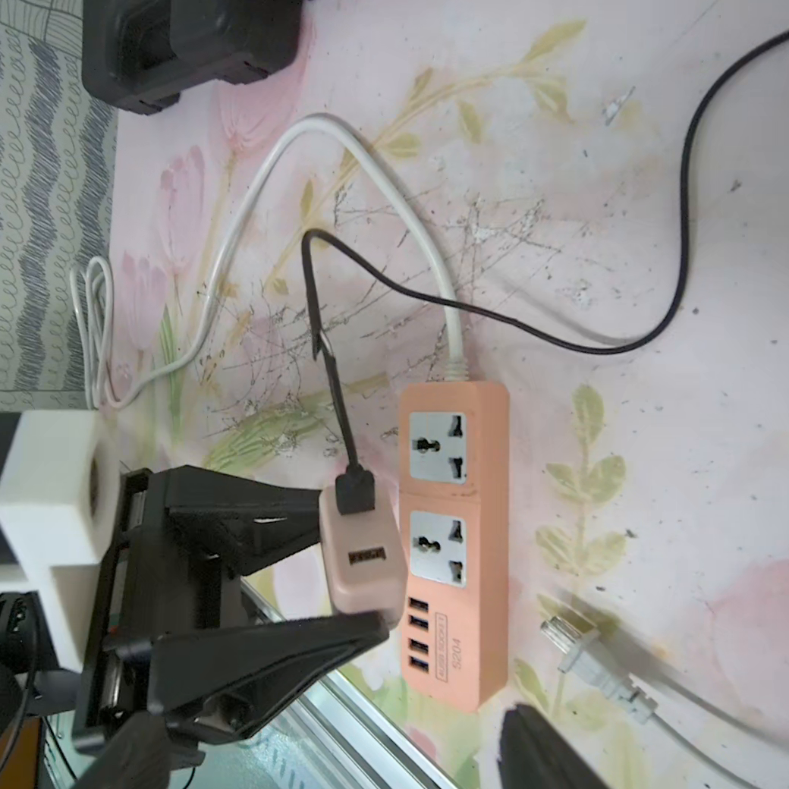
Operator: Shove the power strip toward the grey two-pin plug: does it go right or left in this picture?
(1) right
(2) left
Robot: (1) right
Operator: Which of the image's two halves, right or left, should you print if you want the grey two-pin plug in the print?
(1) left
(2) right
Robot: (2) right
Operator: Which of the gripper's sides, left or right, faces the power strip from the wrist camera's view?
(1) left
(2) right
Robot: (2) right
